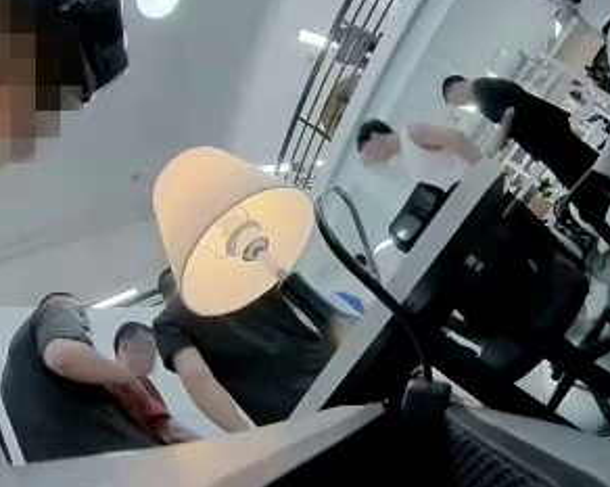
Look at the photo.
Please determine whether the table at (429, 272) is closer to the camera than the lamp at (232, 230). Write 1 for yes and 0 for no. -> 1
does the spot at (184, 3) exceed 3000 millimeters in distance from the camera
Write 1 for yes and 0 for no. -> 1
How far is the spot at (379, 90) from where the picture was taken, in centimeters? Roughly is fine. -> Looks like 318 centimeters.
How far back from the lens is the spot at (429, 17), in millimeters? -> That's 2569 millimeters.
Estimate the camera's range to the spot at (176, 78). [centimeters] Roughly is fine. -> The camera is 451 centimeters from the spot at (176, 78).
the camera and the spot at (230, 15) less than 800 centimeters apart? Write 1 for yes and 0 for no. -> 1
